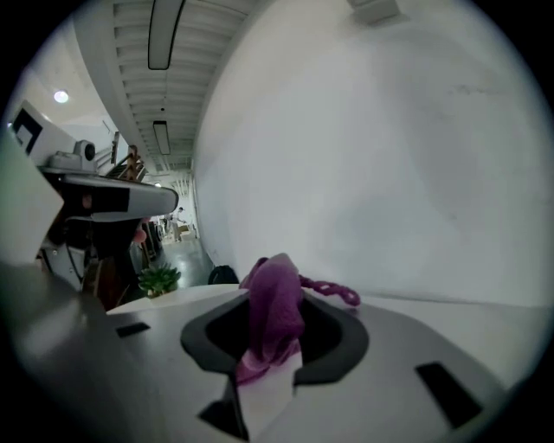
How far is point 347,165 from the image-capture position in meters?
0.218

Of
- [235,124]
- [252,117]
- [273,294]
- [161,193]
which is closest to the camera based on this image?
[273,294]

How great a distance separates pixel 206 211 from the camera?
62.61 inches

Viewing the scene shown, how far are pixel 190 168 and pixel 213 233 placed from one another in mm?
3314

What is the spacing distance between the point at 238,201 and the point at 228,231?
0.330 m

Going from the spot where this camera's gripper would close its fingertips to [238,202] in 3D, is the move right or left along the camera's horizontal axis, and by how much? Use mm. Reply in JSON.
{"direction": "left", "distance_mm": 204}

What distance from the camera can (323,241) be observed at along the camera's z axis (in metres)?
0.293

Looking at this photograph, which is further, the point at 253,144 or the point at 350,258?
the point at 253,144

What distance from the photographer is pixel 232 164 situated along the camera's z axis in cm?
66.1

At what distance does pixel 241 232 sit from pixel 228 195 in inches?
9.81

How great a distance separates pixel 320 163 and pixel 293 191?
0.106 meters

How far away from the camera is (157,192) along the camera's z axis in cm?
9.6

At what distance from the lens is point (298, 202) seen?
1.099 ft

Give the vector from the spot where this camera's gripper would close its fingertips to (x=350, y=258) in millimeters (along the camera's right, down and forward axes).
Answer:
(153, 20, 137)

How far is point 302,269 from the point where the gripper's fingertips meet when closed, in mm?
278

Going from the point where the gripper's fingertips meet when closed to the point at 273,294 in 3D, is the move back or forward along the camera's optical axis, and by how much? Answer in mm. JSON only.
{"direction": "back", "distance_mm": 31}

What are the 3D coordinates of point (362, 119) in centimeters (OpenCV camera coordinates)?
(14.8, -18.3, 17.3)

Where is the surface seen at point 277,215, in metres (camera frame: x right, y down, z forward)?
(-0.004, -0.024, 0.415)

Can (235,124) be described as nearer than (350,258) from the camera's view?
No

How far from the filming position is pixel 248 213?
0.590 meters

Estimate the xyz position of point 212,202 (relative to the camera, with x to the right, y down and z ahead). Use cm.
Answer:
(-65.5, -19.4, 120.4)

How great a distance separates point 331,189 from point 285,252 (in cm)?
24.4

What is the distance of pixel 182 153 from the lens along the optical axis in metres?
2.406

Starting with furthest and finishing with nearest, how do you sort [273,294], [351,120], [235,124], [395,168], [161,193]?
[235,124] → [351,120] → [395,168] → [161,193] → [273,294]

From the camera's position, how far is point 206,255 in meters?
2.503

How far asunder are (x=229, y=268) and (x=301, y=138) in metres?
1.011

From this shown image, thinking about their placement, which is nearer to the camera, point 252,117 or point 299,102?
point 299,102
